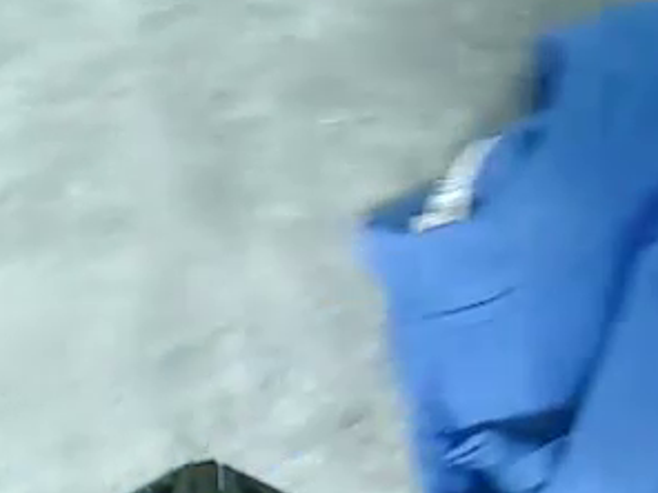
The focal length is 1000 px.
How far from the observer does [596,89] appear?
0.220 m

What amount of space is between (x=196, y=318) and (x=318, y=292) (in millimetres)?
32

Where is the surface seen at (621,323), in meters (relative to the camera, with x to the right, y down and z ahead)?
(0.067, 0.018, 0.233)

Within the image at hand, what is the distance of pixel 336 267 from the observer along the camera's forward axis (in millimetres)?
248

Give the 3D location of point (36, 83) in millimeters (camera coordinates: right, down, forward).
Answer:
(-73, -41, 251)

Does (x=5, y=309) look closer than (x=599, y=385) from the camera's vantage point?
No

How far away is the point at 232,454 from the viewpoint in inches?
10.02

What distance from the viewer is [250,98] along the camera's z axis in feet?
0.808

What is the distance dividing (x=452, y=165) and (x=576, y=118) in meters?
0.034

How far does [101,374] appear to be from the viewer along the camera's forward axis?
0.256 meters

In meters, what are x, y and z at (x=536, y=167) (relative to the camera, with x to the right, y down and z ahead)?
(0.044, -0.017, 0.220)

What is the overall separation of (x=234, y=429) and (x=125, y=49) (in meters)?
0.099

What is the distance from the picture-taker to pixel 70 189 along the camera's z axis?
25.2 cm

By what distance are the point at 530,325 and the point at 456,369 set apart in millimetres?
19

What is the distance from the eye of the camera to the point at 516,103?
0.792ft

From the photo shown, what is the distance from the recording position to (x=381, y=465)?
9.90 inches

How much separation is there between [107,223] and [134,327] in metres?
0.027

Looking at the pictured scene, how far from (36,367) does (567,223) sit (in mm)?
138

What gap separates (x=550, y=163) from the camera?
0.722 feet

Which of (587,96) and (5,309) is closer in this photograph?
(587,96)
